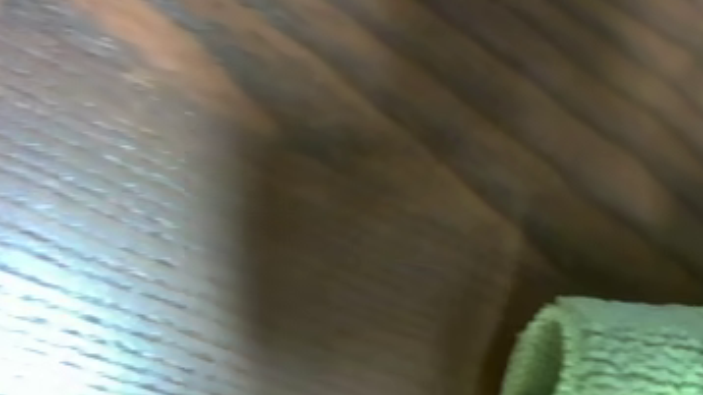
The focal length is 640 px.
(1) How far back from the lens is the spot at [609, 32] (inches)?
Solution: Maybe 6.4 in.
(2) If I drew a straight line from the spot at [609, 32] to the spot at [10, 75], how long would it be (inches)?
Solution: Around 5.4 in.
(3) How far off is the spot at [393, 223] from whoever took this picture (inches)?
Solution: 6.1 in, roughly.
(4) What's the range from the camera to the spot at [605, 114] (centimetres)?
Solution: 16.4 cm or so.
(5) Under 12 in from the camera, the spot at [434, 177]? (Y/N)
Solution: Y.
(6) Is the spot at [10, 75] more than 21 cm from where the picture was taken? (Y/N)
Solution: N.
